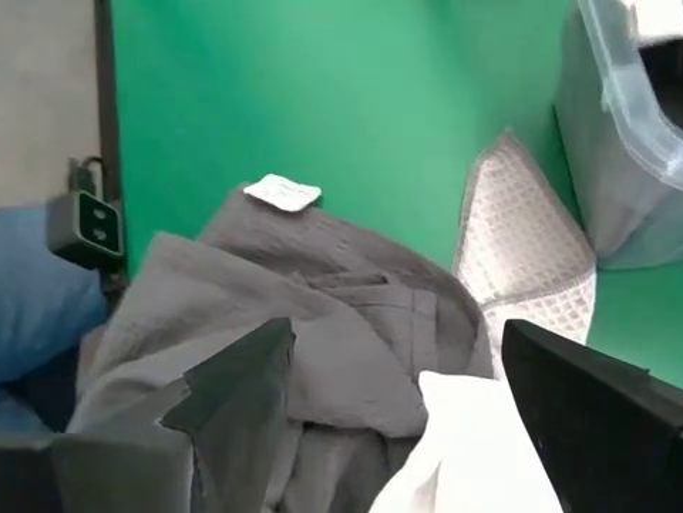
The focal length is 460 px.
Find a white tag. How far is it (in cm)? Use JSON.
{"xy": [282, 193], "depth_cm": 34.5}
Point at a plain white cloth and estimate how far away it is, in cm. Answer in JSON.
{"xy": [457, 442], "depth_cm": 22.6}
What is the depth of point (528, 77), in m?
0.352
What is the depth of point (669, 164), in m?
0.167
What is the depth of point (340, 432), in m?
0.249
